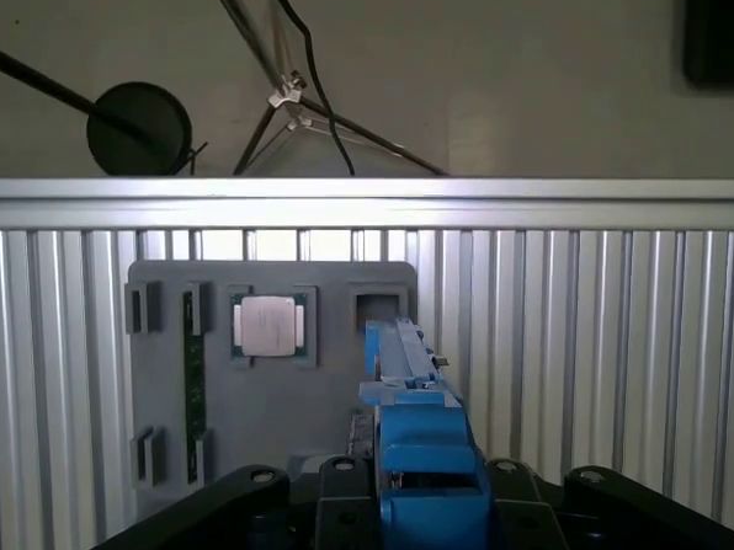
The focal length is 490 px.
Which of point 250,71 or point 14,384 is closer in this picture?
point 14,384

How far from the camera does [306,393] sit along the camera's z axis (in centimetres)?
34.9

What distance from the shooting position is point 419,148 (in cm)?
114.1

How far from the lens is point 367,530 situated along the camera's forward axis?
85mm

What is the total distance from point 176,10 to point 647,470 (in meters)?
1.259

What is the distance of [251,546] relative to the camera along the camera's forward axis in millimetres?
102

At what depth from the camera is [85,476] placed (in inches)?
13.98

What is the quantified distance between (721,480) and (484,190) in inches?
11.26

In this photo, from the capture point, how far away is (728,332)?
0.368 meters

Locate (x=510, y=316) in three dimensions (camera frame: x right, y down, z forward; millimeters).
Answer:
(106, 31, 360)

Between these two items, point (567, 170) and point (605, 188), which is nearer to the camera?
point (605, 188)

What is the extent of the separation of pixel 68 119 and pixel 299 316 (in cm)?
111.2

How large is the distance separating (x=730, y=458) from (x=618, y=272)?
167 millimetres

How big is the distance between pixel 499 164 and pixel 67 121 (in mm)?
1023

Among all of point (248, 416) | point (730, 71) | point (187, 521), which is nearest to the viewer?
point (187, 521)

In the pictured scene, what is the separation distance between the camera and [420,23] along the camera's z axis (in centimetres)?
113.6

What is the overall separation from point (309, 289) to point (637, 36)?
3.947 feet

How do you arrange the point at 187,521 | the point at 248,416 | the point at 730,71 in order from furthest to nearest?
the point at 730,71 → the point at 248,416 → the point at 187,521

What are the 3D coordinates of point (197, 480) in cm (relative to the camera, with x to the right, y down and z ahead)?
(-11.9, 14.5, 33.9)

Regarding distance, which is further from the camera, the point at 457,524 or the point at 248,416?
the point at 248,416

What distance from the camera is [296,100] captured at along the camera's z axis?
794 millimetres

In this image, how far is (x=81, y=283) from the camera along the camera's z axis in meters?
0.352

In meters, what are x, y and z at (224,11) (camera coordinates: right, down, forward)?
(-0.329, -0.611, 1.127)
